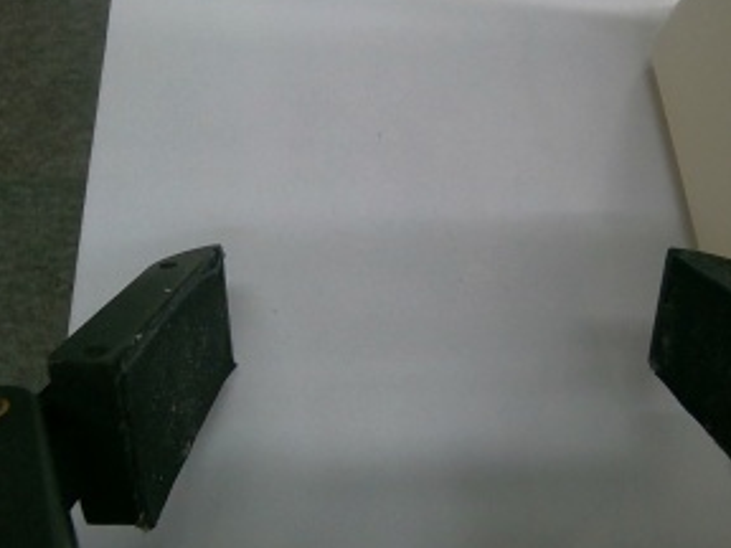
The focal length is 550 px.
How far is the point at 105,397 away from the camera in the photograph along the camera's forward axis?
0.064 m

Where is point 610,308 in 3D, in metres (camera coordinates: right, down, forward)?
(0.053, 0.007, 0.117)

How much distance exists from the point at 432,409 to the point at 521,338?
24 millimetres

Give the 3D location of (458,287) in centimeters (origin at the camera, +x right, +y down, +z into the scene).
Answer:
(2.0, 0.3, 11.6)

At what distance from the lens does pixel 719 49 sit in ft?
0.360

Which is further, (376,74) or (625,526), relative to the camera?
(376,74)

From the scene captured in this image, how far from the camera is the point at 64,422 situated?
0.066 metres

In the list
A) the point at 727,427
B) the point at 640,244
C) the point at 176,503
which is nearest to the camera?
the point at 727,427

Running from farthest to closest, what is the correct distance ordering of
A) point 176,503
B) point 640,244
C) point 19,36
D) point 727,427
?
point 19,36, point 640,244, point 176,503, point 727,427

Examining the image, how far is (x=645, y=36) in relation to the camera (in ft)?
0.454

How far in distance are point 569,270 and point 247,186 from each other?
7.2 centimetres

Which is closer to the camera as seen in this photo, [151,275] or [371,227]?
[151,275]

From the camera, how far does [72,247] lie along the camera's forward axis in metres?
0.819

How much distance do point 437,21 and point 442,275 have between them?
0.212ft

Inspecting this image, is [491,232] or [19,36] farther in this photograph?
[19,36]

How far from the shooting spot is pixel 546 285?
0.117 m

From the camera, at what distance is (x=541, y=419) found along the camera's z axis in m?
0.110

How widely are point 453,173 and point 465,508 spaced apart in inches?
2.74

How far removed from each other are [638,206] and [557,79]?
37mm

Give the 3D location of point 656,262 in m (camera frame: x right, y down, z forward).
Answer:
(0.065, -0.003, 0.121)

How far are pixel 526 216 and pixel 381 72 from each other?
4.8 centimetres

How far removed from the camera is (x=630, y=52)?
136 millimetres

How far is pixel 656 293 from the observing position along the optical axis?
11.9 centimetres
